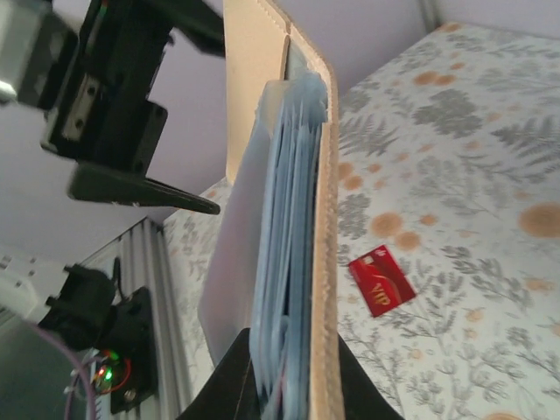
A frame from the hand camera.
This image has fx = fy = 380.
- distance from camera to pixel (107, 98)? Round it.
- 0.22 m
- Give me the range from the camera to pixel (129, 131). Round it.
- 0.24 m
- I need to know: is pixel (400, 157) over 1 m from the camera? (Y/N)
- N
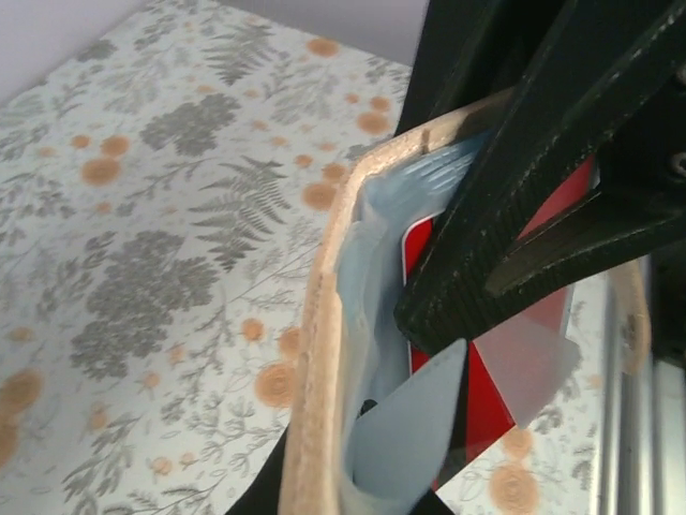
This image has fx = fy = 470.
- distance from camera to pixel (274, 309)? Round it.
- 0.43 m
- Give me the range from the camera to pixel (643, 207). Round it.
- 0.10 m
- I need to know: is pixel (584, 87) over 0.029 m from the camera? (Y/N)
- Y
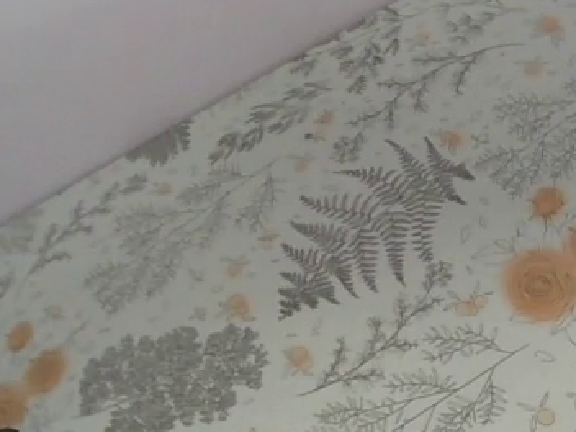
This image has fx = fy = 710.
- distance from camera to pixel (545, 378)? Round it.
- 0.38 m
- Give me the range from the camera to pixel (241, 251). Round it.
- 0.49 m
- I need to know: is pixel (189, 295) over 0.3 m from the camera? (Y/N)
- Y
